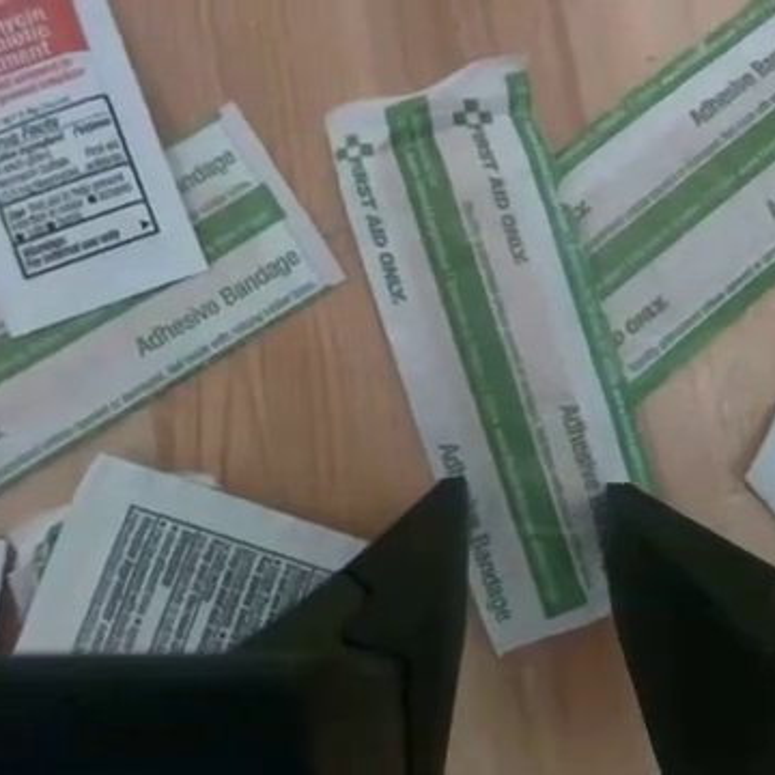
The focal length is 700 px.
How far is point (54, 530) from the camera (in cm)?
10.5
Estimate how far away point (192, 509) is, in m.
0.106
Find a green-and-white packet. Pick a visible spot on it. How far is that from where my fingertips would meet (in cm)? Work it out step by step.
Where the fingertips would meet: at (537, 508), depth ≈ 10.9 cm
Green-and-white packet: at (504, 356), depth ≈ 11.2 cm
Forward = object depth − fingertip depth = 11.2 − 10.9 = 0.3 cm
Right of the fingertips ≈ -0.5 cm
Down from the fingertips ≈ -2.4 cm
Total distance = √(forward² + right² + down²) = √(0.3² + (-0.5)² + (-2.4)²) = 2.5 cm
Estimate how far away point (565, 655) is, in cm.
11.0
